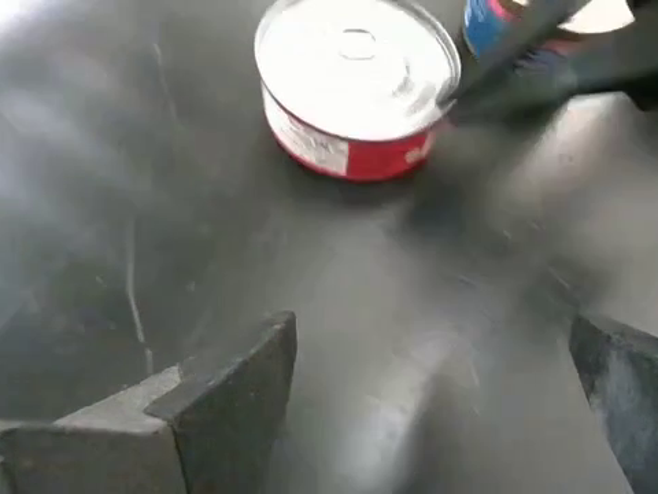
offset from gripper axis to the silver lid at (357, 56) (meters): 0.025 left, then 0.067 up
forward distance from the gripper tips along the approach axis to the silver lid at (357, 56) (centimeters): 8.5
